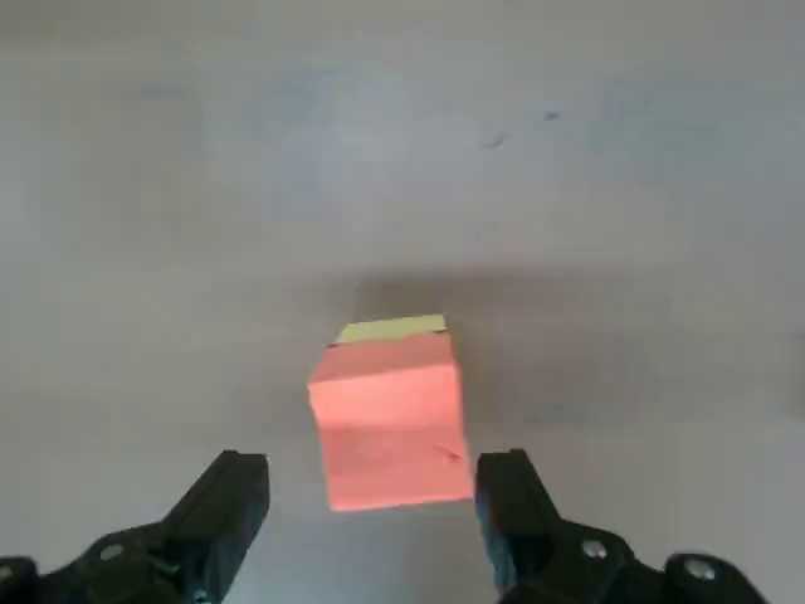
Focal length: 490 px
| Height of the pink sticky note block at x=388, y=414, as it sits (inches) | 5.0 |
